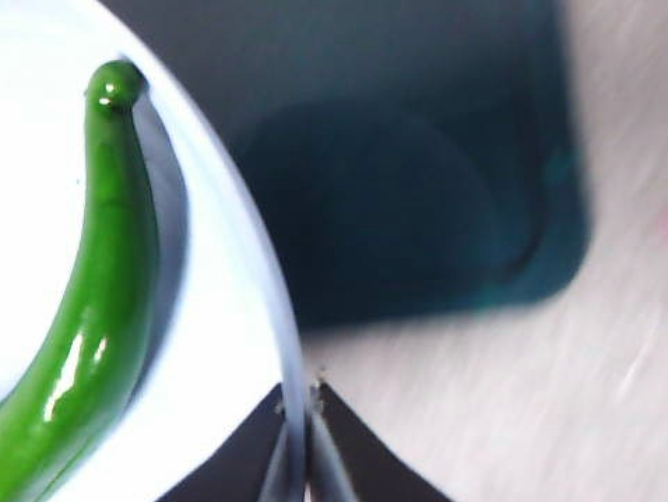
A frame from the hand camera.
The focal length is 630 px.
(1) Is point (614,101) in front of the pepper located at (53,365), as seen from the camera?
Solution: no
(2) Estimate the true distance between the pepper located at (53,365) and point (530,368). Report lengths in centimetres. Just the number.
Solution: 13.7
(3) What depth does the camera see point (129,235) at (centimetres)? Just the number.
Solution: 13.9
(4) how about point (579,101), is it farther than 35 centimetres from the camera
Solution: no
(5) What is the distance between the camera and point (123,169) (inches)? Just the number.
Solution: 5.4
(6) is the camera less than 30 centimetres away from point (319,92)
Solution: yes
